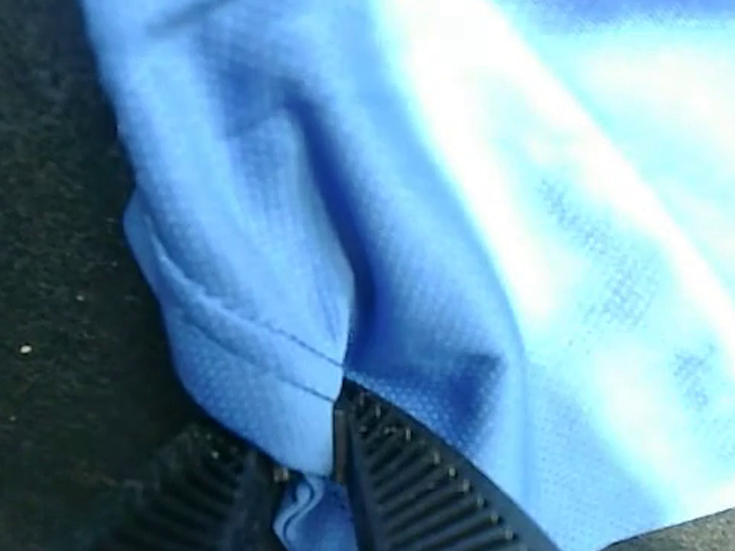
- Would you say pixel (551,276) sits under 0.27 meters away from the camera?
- Yes
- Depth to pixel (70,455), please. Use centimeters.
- 13.0 centimeters
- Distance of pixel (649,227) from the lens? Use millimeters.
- 122 millimeters
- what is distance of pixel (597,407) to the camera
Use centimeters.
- 13.1 centimeters
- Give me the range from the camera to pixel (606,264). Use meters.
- 0.124 meters
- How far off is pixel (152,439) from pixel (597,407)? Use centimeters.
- 8.4 centimeters
